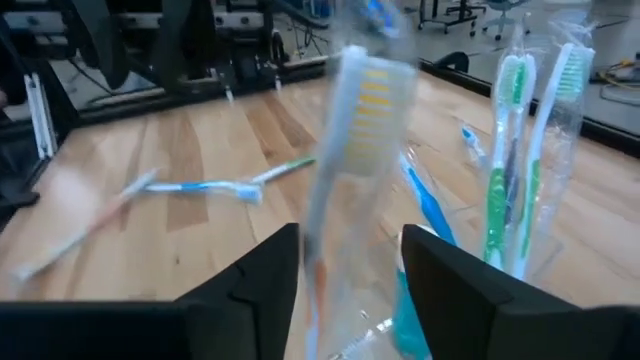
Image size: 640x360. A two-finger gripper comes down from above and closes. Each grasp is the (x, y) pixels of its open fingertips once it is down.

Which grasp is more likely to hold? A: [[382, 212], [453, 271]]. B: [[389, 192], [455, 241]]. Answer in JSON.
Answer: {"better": "B", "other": "slips"}

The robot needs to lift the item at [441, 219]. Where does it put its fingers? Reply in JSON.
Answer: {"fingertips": [[393, 226], [448, 205]]}

